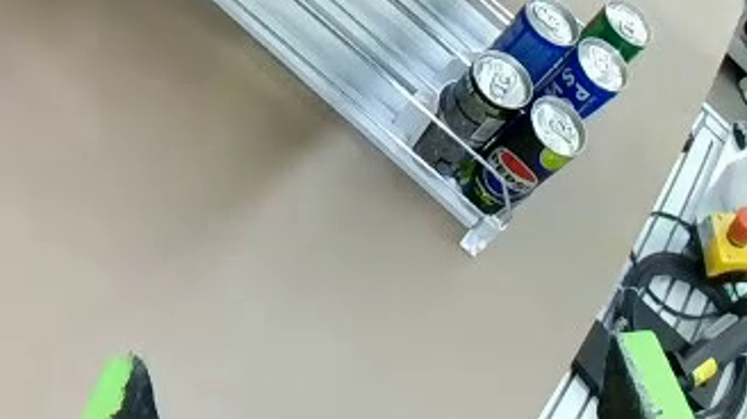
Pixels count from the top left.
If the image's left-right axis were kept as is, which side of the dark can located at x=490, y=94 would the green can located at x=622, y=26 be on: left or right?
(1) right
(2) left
1
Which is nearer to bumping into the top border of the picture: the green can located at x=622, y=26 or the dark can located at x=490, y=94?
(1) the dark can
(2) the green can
2
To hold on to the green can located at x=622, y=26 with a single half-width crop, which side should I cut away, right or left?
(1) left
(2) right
1
